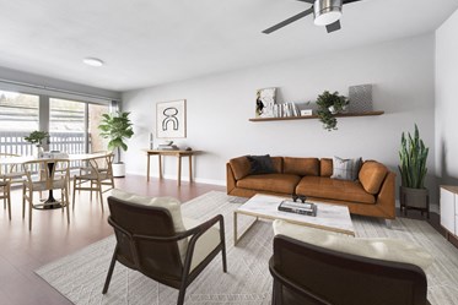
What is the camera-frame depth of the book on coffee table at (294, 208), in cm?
208.8
